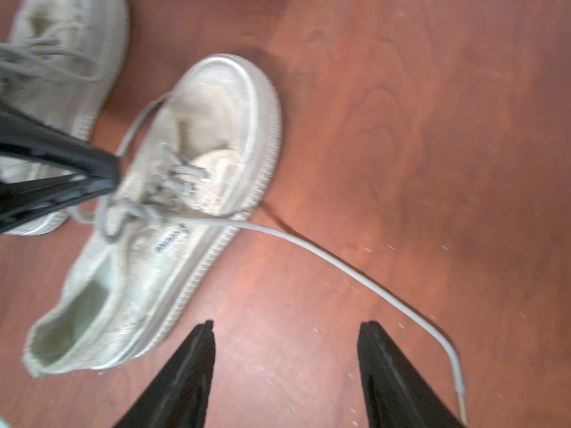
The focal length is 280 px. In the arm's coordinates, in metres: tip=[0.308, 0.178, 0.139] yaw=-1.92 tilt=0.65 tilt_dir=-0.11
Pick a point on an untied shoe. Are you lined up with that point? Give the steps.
Untied shoe: pixel (179, 213)
Spot straight below the gripper: (319, 280)
Gap right in the picture ≈ -0.092 m
Gap up in the picture ≈ 0.046 m
Picture right, in the arm's axes = (cos(yaw), sin(yaw)) = (cos(-1.92), sin(-1.92)) = (-0.342, -0.940)
Picture up, in the arm's axes = (-sin(yaw), cos(yaw)) = (0.940, -0.342)
Move = gap right * picture right + gap up * picture up = -0.092 * (-0.342, -0.940) + 0.046 * (0.940, -0.342) = (0.075, 0.071) m
Target = tip + move = (0.308, 0.178) + (0.075, 0.071) = (0.383, 0.249) m
Distance to move = sqrt(0.075^2 + 0.071^2) = 0.103 m
Lined up (within 0.02 m)? 0.103 >= 0.02, so no
